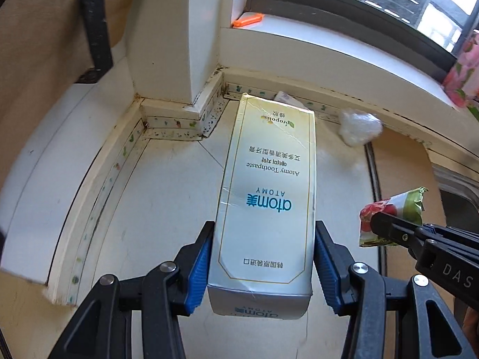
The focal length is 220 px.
1. The green wrapper is the destination. Which way should the white carton seen at column 260, row 266 be pushed: left or right?
Right.
2. Is the white carton seen at column 260, row 266 too wide relative to a 2 cm gripper opening? Write 1 for yes and 0 for no.
1
3. On the screen, to get to the white carton seen at column 260, row 266, which vertical direction does the green wrapper need to take?
Down.
